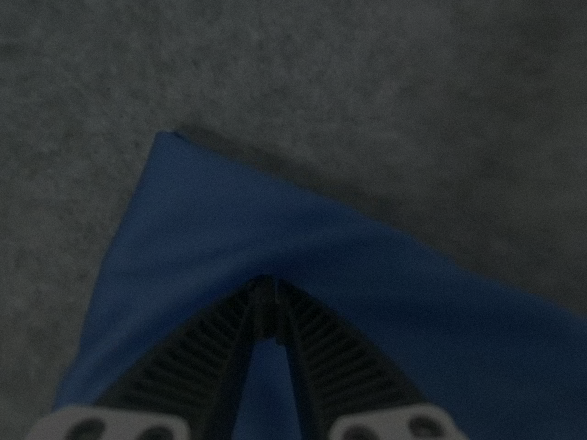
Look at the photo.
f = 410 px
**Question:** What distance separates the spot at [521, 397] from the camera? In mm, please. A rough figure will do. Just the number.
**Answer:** 142

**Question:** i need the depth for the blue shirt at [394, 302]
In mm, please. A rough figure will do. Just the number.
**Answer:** 136

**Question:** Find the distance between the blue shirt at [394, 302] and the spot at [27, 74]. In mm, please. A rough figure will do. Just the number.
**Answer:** 134

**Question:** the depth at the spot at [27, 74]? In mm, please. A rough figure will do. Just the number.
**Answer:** 124

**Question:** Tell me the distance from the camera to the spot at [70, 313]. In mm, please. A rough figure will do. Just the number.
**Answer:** 137

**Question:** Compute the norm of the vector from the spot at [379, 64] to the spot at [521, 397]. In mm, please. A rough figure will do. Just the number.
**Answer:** 122

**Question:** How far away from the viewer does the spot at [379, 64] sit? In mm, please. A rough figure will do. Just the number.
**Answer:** 132

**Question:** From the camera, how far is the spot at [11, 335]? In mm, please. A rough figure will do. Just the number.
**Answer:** 137

